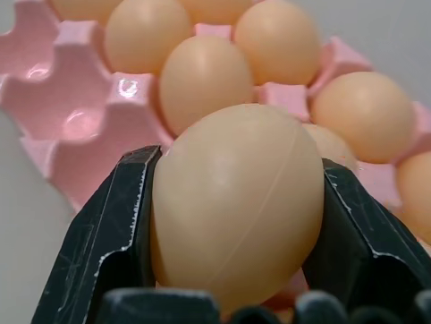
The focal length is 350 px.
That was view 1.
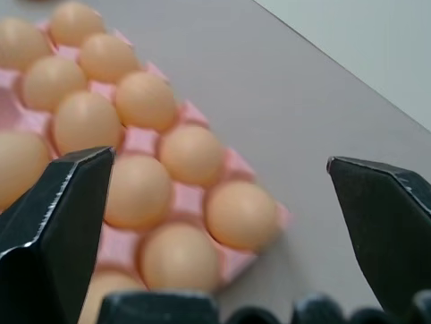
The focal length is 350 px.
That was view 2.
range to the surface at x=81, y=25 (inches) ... 10.1
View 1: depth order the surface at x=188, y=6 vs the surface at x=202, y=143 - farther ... surface at x=188, y=6
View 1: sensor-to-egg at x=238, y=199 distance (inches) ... 2.7
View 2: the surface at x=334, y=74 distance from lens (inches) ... 13.2
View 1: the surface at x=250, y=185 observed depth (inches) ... 2.7
